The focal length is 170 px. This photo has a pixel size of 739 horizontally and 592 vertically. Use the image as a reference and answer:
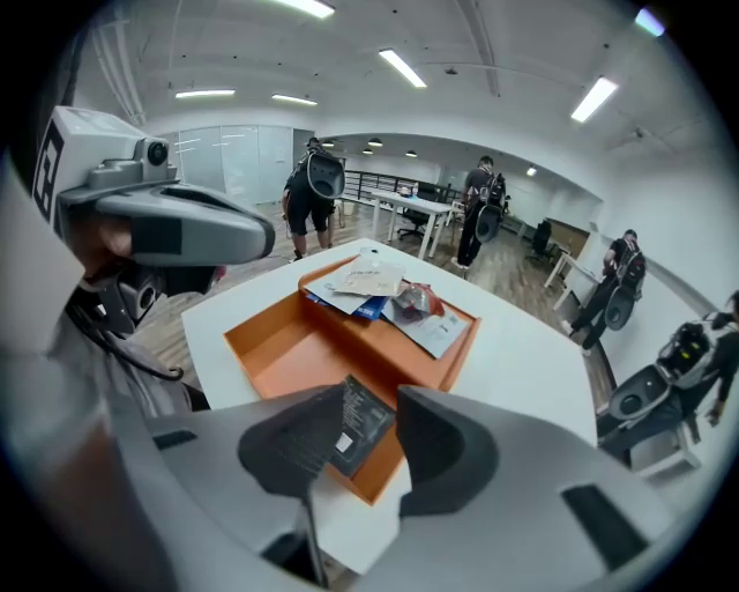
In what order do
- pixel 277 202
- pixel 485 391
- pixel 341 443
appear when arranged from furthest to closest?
pixel 277 202 > pixel 485 391 > pixel 341 443

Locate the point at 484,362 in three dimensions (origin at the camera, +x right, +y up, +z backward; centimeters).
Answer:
(19.9, -11.1, -26.9)

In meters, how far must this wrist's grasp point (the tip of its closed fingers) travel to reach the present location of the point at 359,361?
0.127

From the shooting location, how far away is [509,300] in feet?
6.210

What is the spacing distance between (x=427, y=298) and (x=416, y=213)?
9.531 feet

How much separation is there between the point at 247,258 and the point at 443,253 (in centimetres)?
291.3

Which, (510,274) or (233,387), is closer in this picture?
(233,387)

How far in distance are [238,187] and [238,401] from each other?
5.667 metres

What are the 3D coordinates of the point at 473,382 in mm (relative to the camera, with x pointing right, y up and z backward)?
(161, -130, -238)

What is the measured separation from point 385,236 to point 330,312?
9.197ft

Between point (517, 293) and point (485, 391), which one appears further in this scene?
point (517, 293)

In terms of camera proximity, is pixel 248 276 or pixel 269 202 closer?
pixel 248 276

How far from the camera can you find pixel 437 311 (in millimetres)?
211

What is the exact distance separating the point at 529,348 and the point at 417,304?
32.9 centimetres

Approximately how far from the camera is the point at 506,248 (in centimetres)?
383.5

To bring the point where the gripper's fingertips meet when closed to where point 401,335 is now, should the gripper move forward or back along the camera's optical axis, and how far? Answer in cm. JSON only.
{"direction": "forward", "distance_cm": 9.2}

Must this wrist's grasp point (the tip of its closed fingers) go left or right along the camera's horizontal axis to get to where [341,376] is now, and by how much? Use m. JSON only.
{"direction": "left", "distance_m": 0.034}

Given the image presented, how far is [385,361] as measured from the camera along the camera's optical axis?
180mm

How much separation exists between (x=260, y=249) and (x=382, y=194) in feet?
7.415

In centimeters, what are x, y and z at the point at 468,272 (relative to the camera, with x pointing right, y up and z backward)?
(135.3, 39.1, -226.1)

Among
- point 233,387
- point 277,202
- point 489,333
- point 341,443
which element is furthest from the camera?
point 277,202

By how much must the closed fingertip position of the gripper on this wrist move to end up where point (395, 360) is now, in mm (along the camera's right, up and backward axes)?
(31, -9, -67)

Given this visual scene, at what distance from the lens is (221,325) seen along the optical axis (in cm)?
24.6

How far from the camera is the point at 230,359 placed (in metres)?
0.207

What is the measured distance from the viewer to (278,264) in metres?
1.816

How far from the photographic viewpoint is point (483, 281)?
2.131 m

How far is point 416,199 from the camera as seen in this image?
203.2cm
